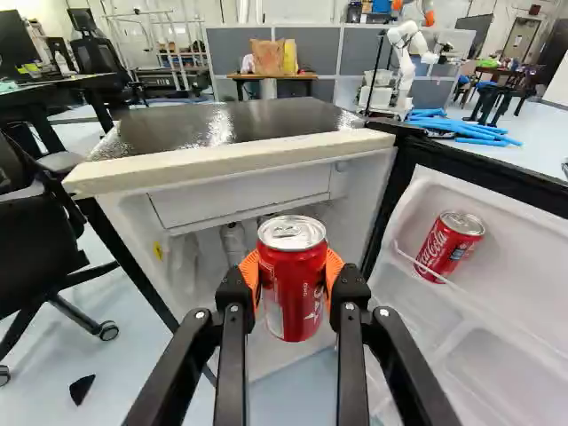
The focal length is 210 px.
Operator: From the camera, how far is the red drink can at x=291, y=305, in centimeters? Answer in JSON.
Robot: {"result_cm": 16.5}
Operator: Where along the depth axis is the fridge door at x=510, y=294, counting from the camera, in centimeters? Answer in JSON.
Robot: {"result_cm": 26.7}
Operator: Estimate how far from the lens point x=207, y=341 is. Give it in centimeters. Answer in JSON.
Robot: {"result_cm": 11.6}
Operator: Give the depth of point x=373, y=125 relative to the camera. Give it in centimeters. Answer in JSON.
Robot: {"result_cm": 36.0}
Operator: How far does the camera sit from point x=488, y=66, in centimeters? Answer in JSON.
Robot: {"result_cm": 436.5}
Operator: how about point x=488, y=101, is it farther than 680 cm from the camera
Answer in JSON.
Robot: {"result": false}
Operator: Find the depth of point x=114, y=205. Give it in centimeters. Answer in JSON.
Robot: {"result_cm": 23.7}
